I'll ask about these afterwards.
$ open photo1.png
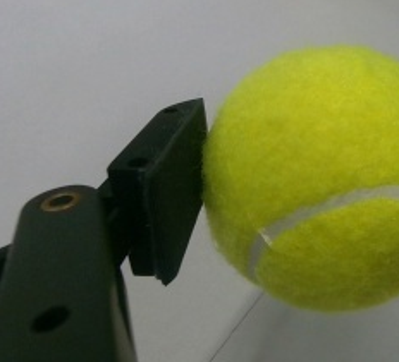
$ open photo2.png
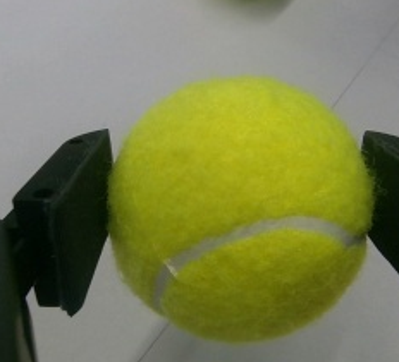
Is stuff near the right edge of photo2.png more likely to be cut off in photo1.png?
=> Yes.
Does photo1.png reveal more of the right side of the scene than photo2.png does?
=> No.
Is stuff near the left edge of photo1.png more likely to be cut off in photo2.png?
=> Yes.
